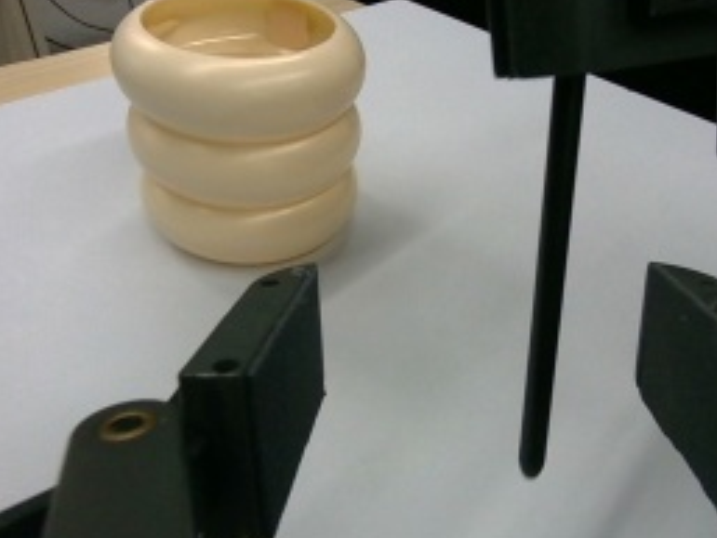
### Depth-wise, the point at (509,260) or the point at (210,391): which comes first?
The point at (210,391).

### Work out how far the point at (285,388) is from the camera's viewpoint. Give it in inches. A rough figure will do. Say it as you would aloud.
Three inches.

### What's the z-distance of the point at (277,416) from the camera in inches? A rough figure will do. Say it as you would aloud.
Three inches.

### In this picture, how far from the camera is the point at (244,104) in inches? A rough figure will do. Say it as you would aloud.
Nine inches.

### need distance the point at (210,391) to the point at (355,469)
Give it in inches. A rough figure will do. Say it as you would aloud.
Six inches.

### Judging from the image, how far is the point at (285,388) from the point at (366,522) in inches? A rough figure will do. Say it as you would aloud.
Five inches.

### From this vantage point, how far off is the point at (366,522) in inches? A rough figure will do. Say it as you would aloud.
Eight inches.

